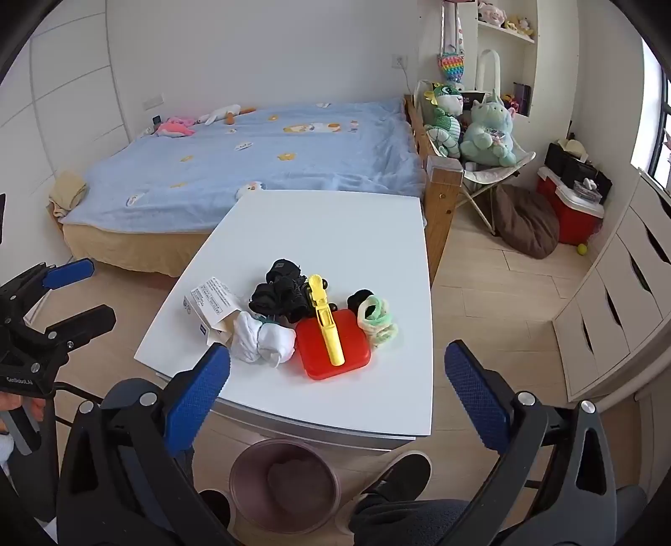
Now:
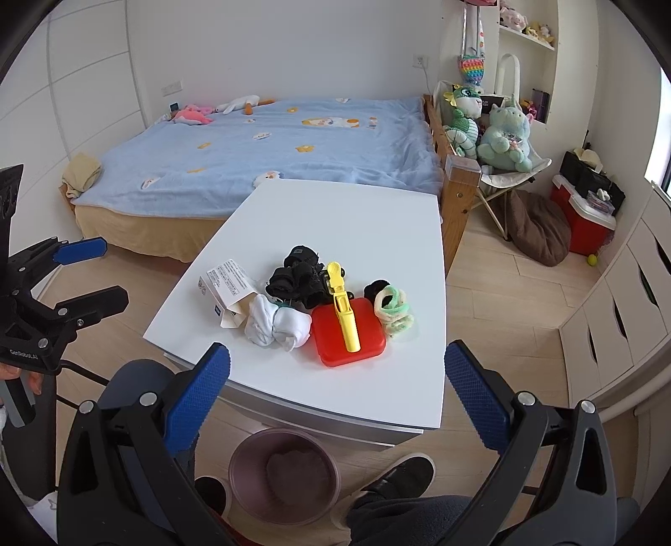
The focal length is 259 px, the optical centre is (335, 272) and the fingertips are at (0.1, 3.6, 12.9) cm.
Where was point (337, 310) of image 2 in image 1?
[320, 324]
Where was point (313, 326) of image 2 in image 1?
[297, 341]
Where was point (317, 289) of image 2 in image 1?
[299, 303]
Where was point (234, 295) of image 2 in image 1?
[217, 314]
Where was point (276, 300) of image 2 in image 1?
[259, 316]
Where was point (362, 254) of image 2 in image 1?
[345, 263]
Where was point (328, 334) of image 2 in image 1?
[312, 348]
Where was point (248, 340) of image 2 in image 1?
[235, 357]
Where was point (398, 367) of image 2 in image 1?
[384, 377]
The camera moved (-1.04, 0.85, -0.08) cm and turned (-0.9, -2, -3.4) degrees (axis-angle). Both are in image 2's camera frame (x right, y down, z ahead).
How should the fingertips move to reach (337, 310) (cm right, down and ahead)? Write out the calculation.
Match in image 1: (320, 324)
Lens distortion: small
Corrected for the turn = (320, 324) rotated by (0.9, 2, 3.4) degrees = (326, 319)
Disparity in x = 326 - 337 = -11 px
Pixels from centre = 326 - 335 = -9 px
Depth = (focal length * move right - pixels from centre * move ahead) / disparity = (259 * (-1.04) - (-9) * (-0.08)) / (-11) = (-269.36 - 0.72) / (-11) = -270.08 / (-11) = 24.6 cm
Right of the camera = (x - centre x) * depth / focal length = (337 - 335) * 24.6 / 259 = 0.2 cm
Down from the camera = (y - centre y) * depth / focal length = (310 - 272) * 24.6 / 259 = 3.6 cm
From the fingertips = (right, down, depth) - fingertips = (0.2, 3.6, 24.6) - (0.1, 3.6, 12.9) = (0.1, 0.0, 11.7) cm
Between the fingers? no
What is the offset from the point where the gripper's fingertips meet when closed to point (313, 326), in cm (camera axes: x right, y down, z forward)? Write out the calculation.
Match in image 1: (297, 341)
Lens distortion: small
Corrected for the turn = (297, 341) rotated by (0.9, 2, 3.4) degrees = (302, 334)
Disparity in x = 302 - 313 = -11 px
Pixels from centre = 302 - 335 = -33 px
Depth = (focal length * move right - pixels from centre * move ahead) / disparity = (259 * (-1.04) - (-33) * (-0.08)) / (-11) = (-269.36 - 2.64) / (-11) = -272 / (-11) = 24.7 cm
Right of the camera ≈ -2.2 cm
Down from the camera ≈ 5.3 cm
From the fingertips = (right, down, depth) - fingertips = (-2.2, 5.3, 24.7) - (0.1, 3.6, 12.9) = (-2.3, 1.7, 11.8) cm
Between the fingers? no
